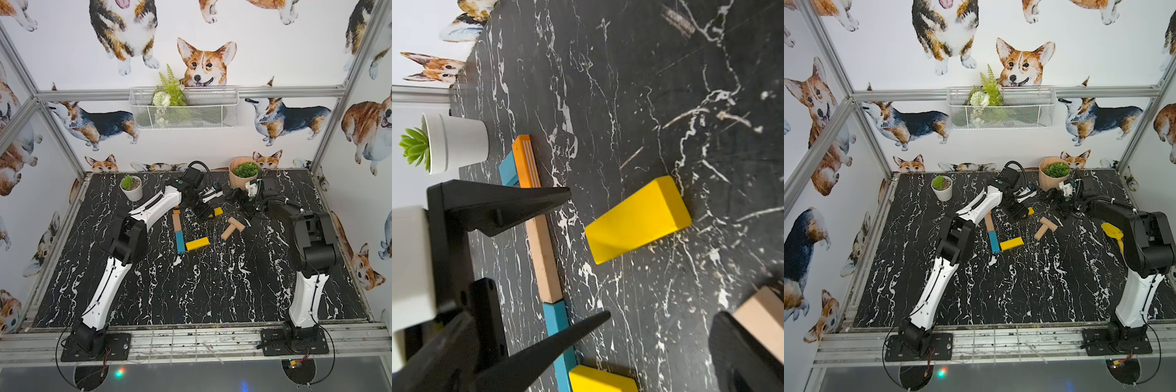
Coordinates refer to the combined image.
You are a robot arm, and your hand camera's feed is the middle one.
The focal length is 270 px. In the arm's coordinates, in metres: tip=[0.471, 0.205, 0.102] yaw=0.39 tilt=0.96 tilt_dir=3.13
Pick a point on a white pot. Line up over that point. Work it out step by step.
White pot: pixel (457, 142)
Spot straight below the gripper: (725, 256)
Gap right in the picture ≈ -0.399 m
Gap up in the picture ≈ 0.043 m
Picture right, in the arm's axes = (cos(yaw), sin(yaw)) = (cos(0.39), sin(0.39)) = (0.925, 0.380)
Picture up, in the arm's axes = (-sin(yaw), cos(yaw)) = (-0.380, 0.925)
Move = gap right × picture right + gap up × picture up = -0.399 × (0.925, 0.380) + 0.043 × (-0.380, 0.925) = (-0.385, -0.112) m
Goal = tip + move = (0.471, 0.205) + (-0.385, -0.112) = (0.086, 0.093) m
Length of the move = √((-0.385)² + (-0.112)²) = 0.401 m
Lined up already (within 0.02 m)? 0.401 ≥ 0.02, so no
